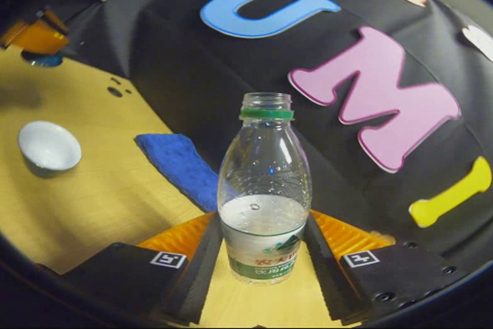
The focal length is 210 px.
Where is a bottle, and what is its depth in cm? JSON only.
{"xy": [266, 181], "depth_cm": 11.4}
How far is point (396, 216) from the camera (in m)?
0.498
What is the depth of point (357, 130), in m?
0.484
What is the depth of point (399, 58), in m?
0.432
